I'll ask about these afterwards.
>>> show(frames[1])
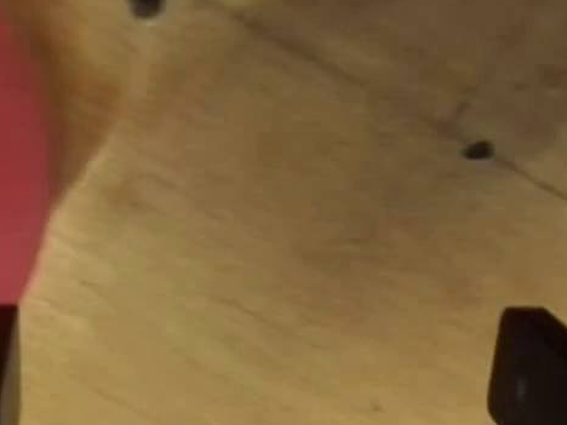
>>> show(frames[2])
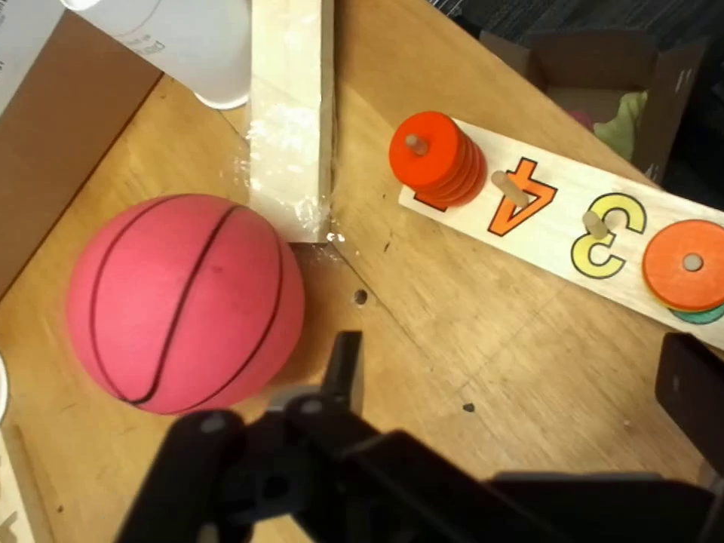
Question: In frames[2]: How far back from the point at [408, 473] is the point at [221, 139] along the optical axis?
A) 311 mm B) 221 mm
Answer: A

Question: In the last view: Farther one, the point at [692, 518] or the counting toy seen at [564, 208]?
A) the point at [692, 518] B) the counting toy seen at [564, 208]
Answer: B

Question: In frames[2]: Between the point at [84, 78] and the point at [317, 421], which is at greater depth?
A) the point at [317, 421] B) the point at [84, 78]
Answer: B

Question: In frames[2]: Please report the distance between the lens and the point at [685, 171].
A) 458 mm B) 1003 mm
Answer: B

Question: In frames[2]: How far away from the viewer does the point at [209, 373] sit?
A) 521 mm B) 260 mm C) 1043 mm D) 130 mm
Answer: B

